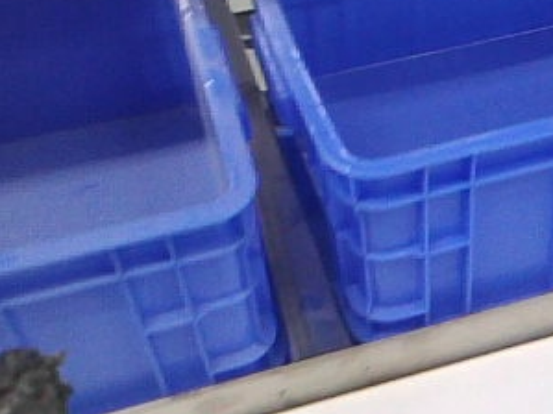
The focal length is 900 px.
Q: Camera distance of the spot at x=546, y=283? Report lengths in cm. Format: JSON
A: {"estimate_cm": 59.5}
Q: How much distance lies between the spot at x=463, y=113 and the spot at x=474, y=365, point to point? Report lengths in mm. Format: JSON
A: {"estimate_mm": 240}
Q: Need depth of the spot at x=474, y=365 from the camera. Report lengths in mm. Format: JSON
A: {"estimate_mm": 593}
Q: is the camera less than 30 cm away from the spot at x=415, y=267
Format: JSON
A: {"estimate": false}
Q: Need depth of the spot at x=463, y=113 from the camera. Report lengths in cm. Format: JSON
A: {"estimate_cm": 74.6}
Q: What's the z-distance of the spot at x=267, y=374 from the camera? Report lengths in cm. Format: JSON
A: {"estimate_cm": 57.7}
